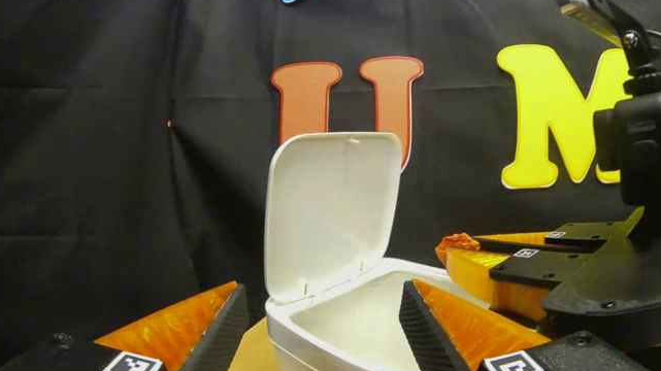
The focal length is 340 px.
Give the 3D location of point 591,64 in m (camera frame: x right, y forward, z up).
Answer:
(0.486, 0.427, 0.235)

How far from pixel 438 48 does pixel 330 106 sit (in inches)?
9.66

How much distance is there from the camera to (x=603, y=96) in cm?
42.5

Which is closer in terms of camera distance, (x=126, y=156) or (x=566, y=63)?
(x=566, y=63)

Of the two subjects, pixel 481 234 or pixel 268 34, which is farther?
pixel 268 34

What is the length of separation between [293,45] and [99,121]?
0.44 metres

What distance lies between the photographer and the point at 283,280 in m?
0.29

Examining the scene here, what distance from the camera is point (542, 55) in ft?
1.51

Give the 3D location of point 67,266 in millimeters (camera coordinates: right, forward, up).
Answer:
(-495, 463, -194)

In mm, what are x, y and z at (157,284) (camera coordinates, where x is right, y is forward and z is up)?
(-389, 647, -268)

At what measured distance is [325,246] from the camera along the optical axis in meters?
0.33

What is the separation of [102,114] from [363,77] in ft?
1.71

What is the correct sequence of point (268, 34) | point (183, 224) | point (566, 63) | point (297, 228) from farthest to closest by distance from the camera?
point (183, 224)
point (268, 34)
point (566, 63)
point (297, 228)

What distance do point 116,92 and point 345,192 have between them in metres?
0.53

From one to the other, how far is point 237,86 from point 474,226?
0.57 m

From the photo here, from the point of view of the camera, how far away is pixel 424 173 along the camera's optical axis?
0.58 m

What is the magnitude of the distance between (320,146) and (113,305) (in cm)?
62.3

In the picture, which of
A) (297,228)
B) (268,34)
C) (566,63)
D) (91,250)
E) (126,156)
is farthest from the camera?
(268,34)

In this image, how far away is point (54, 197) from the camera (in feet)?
1.45

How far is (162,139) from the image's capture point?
65.1 centimetres

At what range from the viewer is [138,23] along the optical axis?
0.54 metres

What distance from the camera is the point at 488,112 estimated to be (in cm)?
51.8
